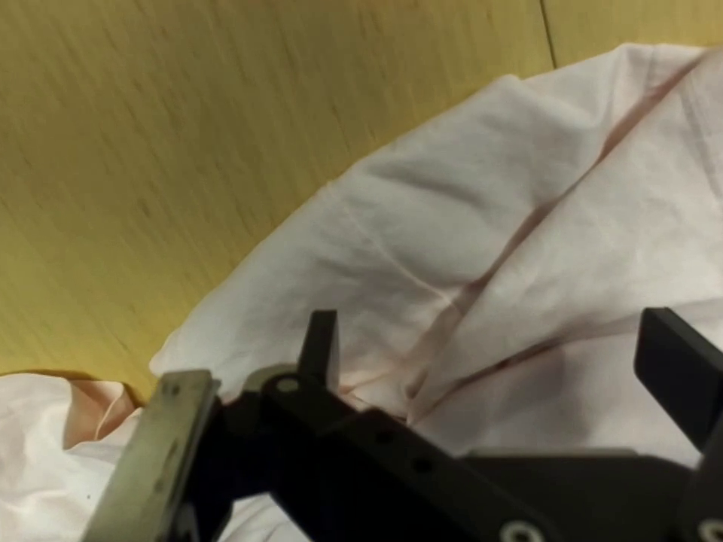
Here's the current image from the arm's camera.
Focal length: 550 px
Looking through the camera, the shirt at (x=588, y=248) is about 188 mm away.
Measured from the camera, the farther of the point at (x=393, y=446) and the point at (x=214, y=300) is the point at (x=214, y=300).
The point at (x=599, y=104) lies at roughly 184 mm from the camera.
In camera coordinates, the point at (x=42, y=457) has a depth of 262 mm.
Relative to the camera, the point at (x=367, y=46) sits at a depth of 187 mm.
